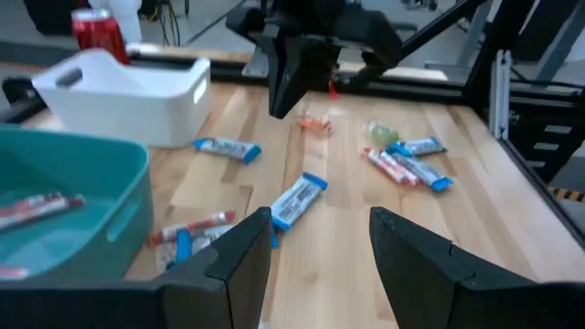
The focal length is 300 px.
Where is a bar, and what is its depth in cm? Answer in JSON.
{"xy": [297, 198], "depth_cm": 32.9}
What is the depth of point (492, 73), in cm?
50.5
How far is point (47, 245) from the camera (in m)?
0.27
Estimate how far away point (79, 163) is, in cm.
29.6
